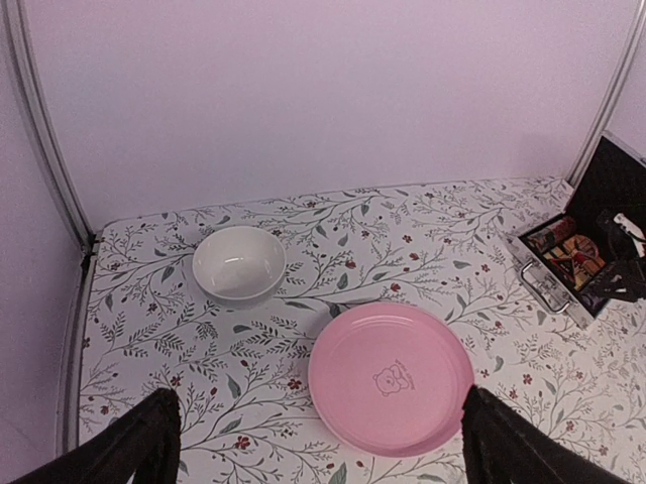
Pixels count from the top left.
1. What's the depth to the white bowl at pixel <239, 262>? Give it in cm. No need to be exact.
45 cm
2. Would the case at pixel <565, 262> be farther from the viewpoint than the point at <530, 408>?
Yes
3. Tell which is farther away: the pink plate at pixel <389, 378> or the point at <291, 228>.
The point at <291, 228>
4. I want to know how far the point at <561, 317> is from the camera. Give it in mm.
456 mm
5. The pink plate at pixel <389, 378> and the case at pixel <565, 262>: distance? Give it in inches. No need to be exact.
15 in
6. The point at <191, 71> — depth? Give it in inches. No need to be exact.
16 in
